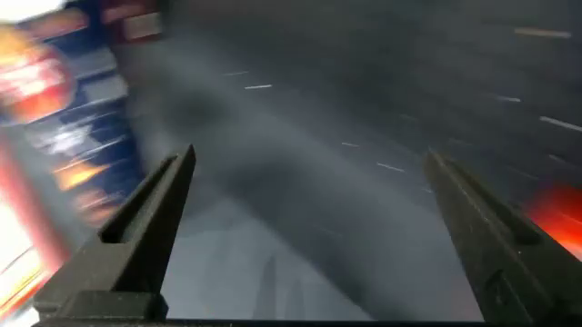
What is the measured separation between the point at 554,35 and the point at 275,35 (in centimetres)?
28.4

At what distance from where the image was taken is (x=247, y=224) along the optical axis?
322 millimetres

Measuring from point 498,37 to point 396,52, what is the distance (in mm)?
90

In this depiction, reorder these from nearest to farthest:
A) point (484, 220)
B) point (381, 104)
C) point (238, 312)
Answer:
point (484, 220), point (238, 312), point (381, 104)

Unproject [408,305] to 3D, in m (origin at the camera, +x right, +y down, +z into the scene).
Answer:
(0.114, 0.136, 0.281)

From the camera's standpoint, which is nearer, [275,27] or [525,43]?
[525,43]

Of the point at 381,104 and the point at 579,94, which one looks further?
the point at 381,104

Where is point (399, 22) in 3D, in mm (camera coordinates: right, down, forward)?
(114, -145, 305)

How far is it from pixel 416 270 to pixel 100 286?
0.313 m

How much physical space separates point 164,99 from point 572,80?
48.6cm

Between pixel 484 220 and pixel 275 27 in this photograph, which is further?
pixel 275 27

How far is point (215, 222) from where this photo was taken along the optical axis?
1.041ft

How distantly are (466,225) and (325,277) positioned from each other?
0.718 feet

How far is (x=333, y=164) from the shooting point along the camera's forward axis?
0.385 meters

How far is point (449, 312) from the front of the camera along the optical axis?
28.1cm

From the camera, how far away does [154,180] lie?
9.8cm

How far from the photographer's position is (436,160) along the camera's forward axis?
0.374 ft

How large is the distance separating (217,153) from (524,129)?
0.341 meters

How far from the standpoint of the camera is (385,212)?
1.168 feet

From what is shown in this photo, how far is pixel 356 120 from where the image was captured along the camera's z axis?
14.94 inches

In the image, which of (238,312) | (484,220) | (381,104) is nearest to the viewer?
(484,220)

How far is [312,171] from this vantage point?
1.287 feet

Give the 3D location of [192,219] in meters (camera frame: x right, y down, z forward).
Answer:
(-0.103, 0.060, 0.316)
